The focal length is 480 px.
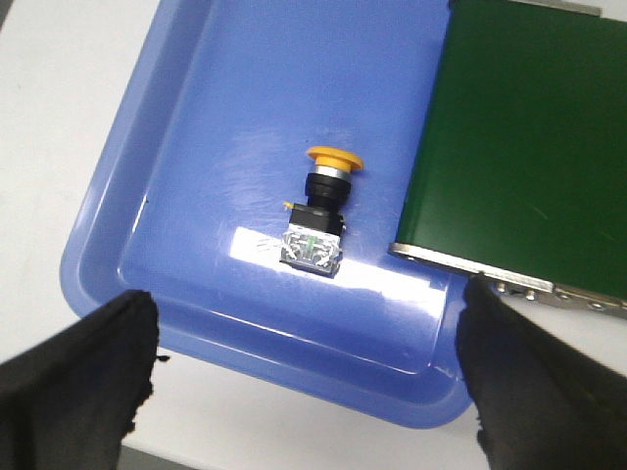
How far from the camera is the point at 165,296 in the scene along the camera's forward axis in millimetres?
320

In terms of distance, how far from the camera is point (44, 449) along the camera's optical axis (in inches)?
2.74

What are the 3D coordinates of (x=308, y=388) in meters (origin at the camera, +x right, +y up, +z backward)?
(-0.004, -0.101, -0.278)

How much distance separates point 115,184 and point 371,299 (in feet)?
0.597

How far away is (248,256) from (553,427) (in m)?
0.257

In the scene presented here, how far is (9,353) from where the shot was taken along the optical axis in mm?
322

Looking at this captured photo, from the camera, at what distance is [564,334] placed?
0.966ft

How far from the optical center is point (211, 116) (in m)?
0.343

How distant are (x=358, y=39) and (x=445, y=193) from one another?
15.0cm

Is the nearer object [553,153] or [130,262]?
[553,153]

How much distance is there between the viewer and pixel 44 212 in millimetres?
341

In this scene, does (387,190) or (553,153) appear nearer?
(553,153)

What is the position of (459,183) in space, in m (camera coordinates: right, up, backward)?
(0.076, 0.016, -0.253)

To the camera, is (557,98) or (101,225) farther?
(101,225)

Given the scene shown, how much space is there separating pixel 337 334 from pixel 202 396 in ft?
0.308

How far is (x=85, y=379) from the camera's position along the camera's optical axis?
79mm

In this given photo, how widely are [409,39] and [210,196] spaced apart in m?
0.177

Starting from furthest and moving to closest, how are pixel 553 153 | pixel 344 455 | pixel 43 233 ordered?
pixel 43 233 > pixel 344 455 > pixel 553 153

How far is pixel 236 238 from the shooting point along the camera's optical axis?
0.324 m

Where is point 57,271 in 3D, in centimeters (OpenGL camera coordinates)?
(-17.5, -4.0, -33.0)

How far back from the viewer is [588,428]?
68 mm

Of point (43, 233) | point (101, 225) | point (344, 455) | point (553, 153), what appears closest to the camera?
point (553, 153)

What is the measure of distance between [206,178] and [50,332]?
14.5cm
